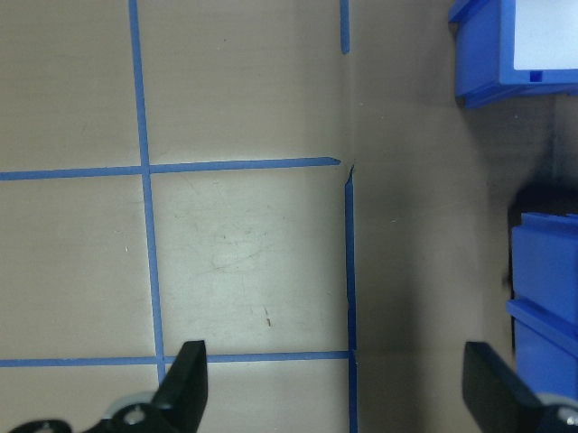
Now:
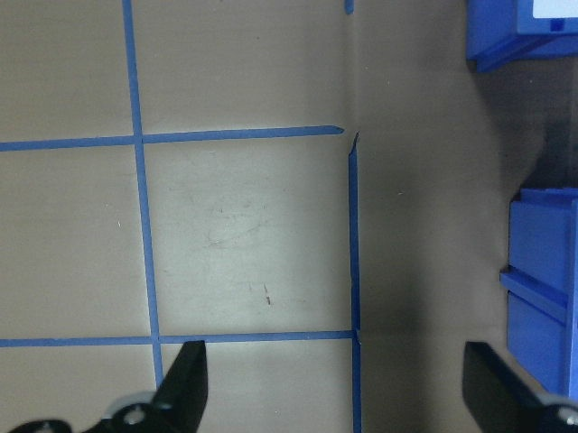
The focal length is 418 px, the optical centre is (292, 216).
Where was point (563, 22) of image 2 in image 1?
[541, 73]
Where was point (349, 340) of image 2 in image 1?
[346, 360]
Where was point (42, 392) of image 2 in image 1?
[50, 411]
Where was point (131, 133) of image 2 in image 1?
[138, 163]
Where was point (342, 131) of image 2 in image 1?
[339, 162]
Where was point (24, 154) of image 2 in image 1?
[36, 183]
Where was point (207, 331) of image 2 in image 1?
[210, 352]
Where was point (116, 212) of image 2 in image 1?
[123, 238]
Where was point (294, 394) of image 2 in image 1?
[293, 412]
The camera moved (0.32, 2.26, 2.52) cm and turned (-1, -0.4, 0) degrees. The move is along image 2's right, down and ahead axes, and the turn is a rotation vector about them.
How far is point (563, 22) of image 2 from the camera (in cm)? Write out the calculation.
Same point in image 1: (541, 73)
Lens distortion: small
With the camera's turn undone = (541, 73) rotated by (1, 0.4, 0) degrees = (547, 64)
Shift in y = 64 − 22 = 42 px
Pixels from centre = 64 − 216 = -152 px
Depth = (focal length × move down − pixels from centre × move ahead) / shift = (418 × 2.26 − (-152) × 2.52) / 42 = (944.68 − (-383.04)) / 42 = 1327.72 / 42 = 31.6 cm
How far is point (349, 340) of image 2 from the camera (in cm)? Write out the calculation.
Same point in image 1: (346, 360)
Lens distortion: small
With the camera's turn undone = (346, 360) rotated by (1, 0.4, 0) degrees = (349, 352)
Shift in y = 352 − 340 = 12 px
Pixels from centre = 352 − 216 = 136 px
Depth = (focal length × move down − pixels from centre × move ahead) / shift = (418 × 2.26 − 136 × 2.52) / 12 = (944.68 − 342.72) / 12 = 601.96 / 12 = 50.2 cm
